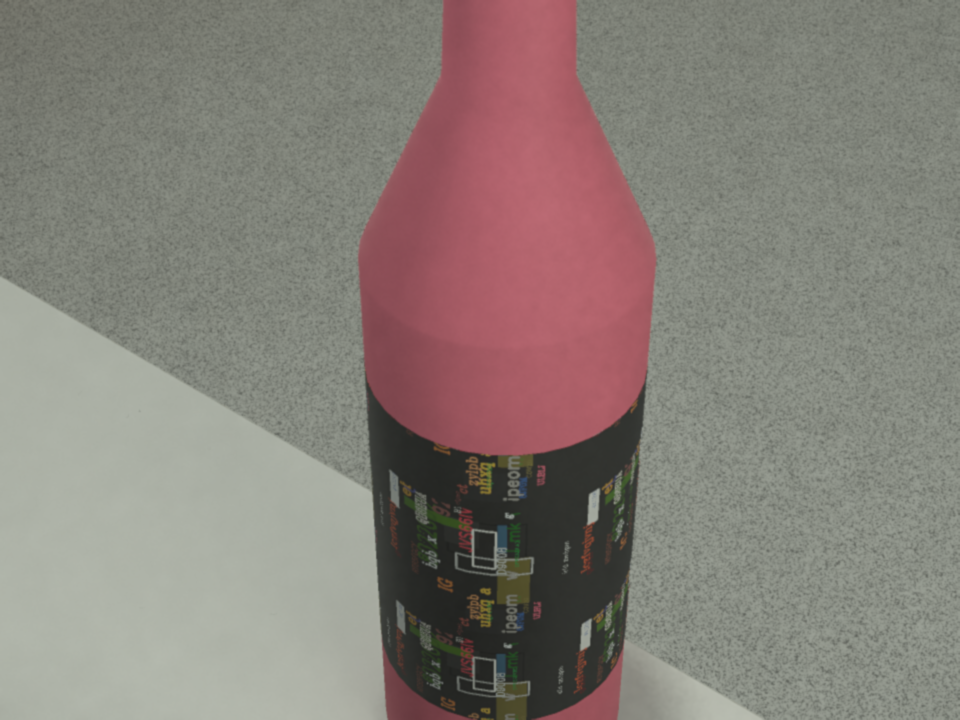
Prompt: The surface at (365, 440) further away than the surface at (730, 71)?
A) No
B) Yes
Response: A

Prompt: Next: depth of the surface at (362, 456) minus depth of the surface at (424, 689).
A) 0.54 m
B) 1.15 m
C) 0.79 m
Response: B

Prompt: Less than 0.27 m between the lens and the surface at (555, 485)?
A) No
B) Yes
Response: A

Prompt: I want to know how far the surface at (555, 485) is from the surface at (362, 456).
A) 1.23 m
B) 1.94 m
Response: A

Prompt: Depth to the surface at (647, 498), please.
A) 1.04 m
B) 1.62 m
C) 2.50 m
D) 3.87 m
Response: B

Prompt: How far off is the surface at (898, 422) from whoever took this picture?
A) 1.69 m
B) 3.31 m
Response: A

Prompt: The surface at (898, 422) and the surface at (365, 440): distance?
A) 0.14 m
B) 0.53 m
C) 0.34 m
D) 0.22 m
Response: B

